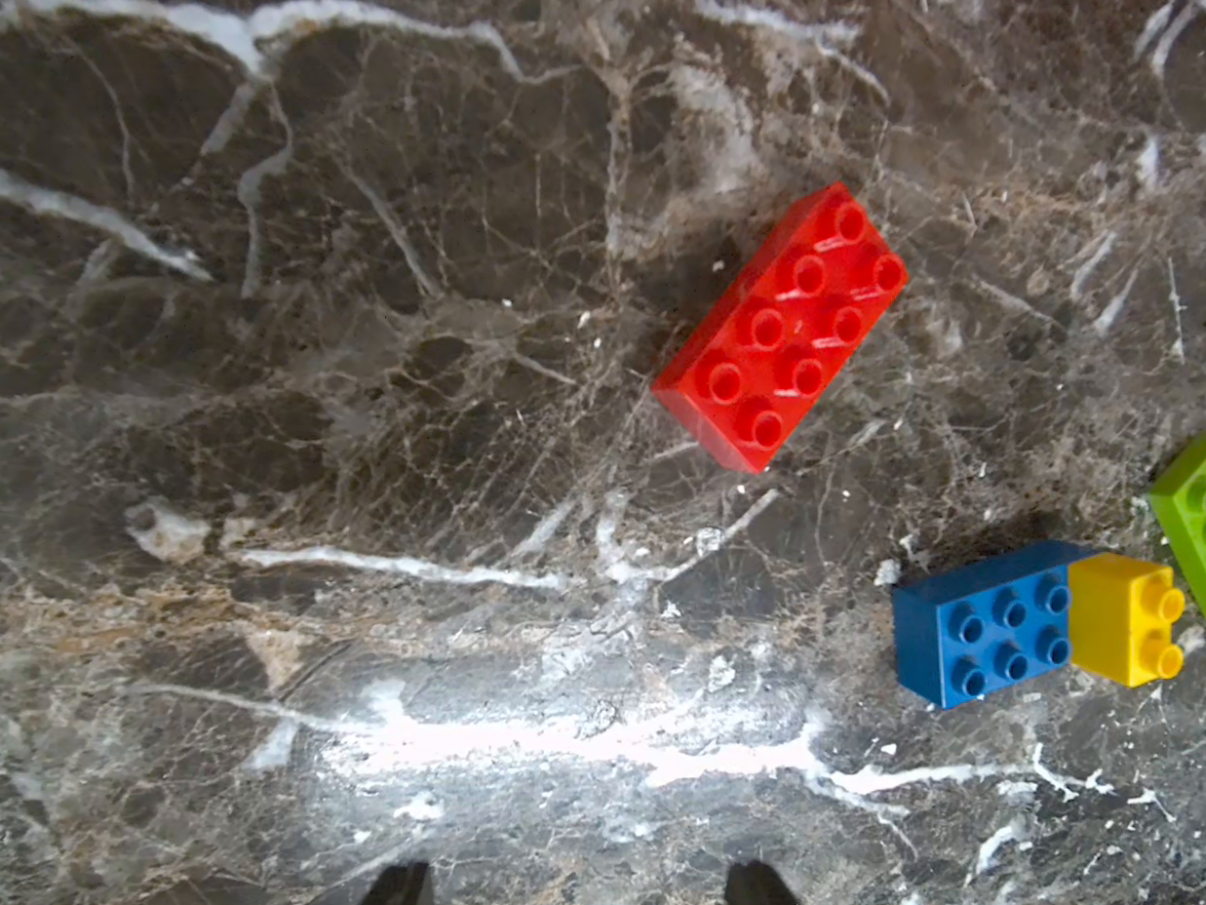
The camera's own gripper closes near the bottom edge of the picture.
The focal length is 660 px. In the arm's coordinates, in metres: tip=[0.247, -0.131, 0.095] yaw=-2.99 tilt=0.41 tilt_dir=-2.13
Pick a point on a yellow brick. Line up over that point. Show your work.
Yellow brick: at (1126, 599)
Going straight down, the gripper lands at: (489, 670)
Gap right in the picture ≈ 0.177 m
Gap up in the picture ≈ 0.014 m
Picture right, in the arm's axes = (cos(yaw), sin(yaw)) = (cos(-2.99), sin(-2.99)) = (-0.989, -0.151)
Picture up, in the arm's axes = (-sin(yaw), cos(yaw)) = (0.151, -0.989)
Move = gap right × picture right + gap up × picture up = 0.177 × (-0.989, -0.151) + 0.014 × (0.151, -0.989) = (-0.173, -0.041) m
Goal = tip + move = (0.247, -0.131) + (-0.173, -0.041) = (0.074, -0.172) m
Distance to move = √((-0.173)² + (-0.041)²) = 0.178 m
Already lined up (within 0.02 m)? 0.178 ≥ 0.02, so no
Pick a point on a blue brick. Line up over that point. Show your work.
Blue brick: at (984, 618)
Going straight down, the gripper lands at: (489, 670)
Gap right in the picture ≈ 0.144 m
Gap up in the picture ≈ 0.008 m
Picture right, in the arm's axes = (cos(yaw), sin(yaw)) = (cos(-2.99), sin(-2.99)) = (-0.989, -0.151)
Picture up, in the arm's axes = (-sin(yaw), cos(yaw)) = (0.151, -0.989)
Move = gap right × picture right + gap up × picture up = 0.144 × (-0.989, -0.151) + 0.008 × (0.151, -0.989) = (-0.141, -0.030) m
Goal = tip + move = (0.247, -0.131) + (-0.141, -0.030) = (0.106, -0.161) m
Distance to move = √((-0.141)² + (-0.030)²) = 0.144 m
Already lined up (within 0.02 m)? 0.144 ≥ 0.02, so no
